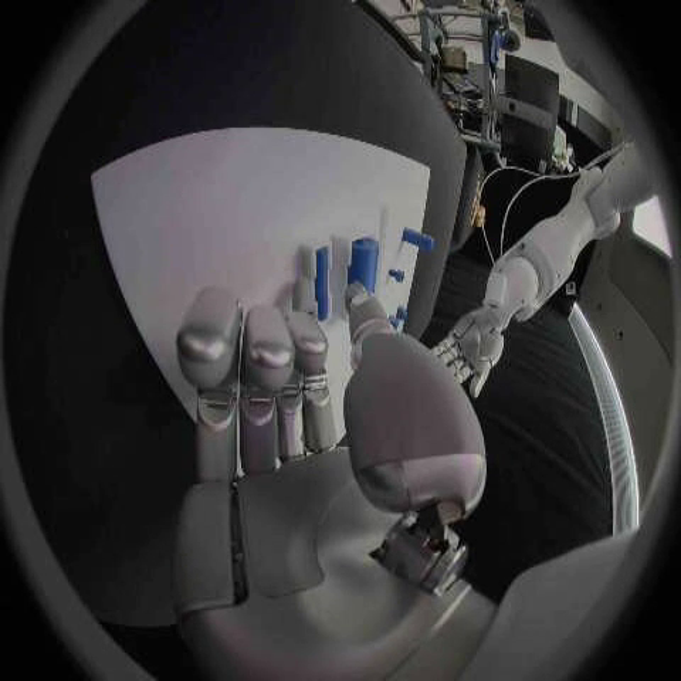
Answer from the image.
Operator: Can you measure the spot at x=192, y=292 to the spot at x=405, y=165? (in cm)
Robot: Around 24.7cm.
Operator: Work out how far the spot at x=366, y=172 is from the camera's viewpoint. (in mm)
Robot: Close to 149mm.
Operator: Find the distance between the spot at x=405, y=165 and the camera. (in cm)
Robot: Close to 18.9cm.
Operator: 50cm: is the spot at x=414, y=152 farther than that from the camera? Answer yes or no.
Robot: no
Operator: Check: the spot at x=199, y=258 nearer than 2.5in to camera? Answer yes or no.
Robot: no
